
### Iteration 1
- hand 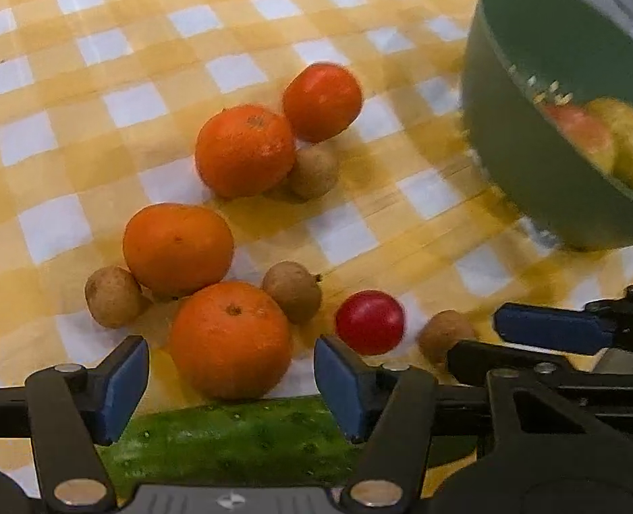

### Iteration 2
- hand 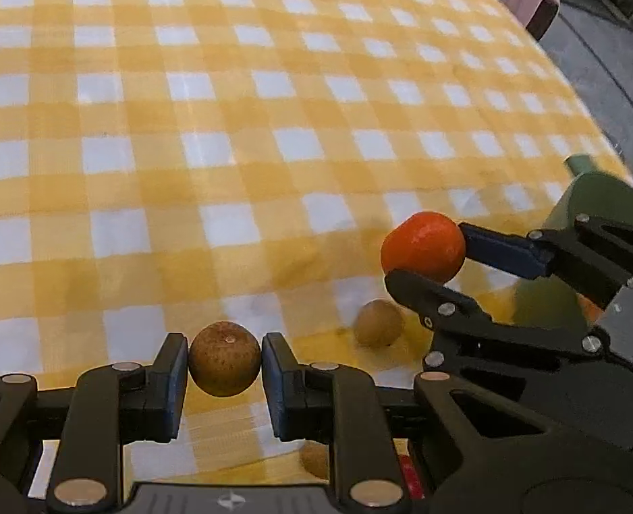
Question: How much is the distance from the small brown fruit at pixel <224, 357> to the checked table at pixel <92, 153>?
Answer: Straight line: 183 mm.

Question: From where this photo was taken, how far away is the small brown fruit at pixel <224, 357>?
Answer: Looks like 145 mm.

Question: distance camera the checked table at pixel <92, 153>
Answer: It's 268 mm away.

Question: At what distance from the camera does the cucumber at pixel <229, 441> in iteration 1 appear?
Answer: Looks like 159 mm.

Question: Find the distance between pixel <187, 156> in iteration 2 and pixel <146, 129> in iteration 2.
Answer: Around 32 mm, point to point.

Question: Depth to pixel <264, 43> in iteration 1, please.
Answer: About 299 mm from the camera.

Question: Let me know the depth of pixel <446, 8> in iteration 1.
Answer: The camera is 379 mm from pixel <446, 8> in iteration 1.

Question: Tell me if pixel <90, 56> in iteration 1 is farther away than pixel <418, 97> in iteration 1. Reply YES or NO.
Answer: NO.

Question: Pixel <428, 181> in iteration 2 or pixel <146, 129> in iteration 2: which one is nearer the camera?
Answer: Pixel <146, 129> in iteration 2 is nearer.

